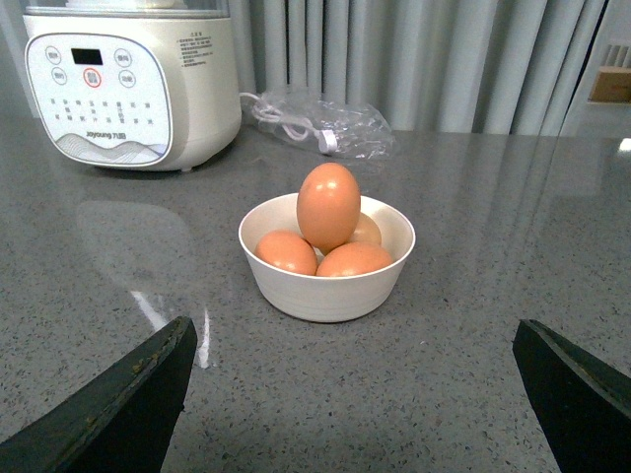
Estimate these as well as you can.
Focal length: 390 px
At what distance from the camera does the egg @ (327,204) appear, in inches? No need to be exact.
10 inches.
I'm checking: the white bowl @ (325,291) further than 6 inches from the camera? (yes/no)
Yes.
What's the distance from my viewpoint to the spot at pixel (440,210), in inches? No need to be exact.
16 inches.
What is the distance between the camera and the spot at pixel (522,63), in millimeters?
618 millimeters.
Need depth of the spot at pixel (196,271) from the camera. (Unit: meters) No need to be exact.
0.31 meters.
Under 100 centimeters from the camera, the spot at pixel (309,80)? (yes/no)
Yes.
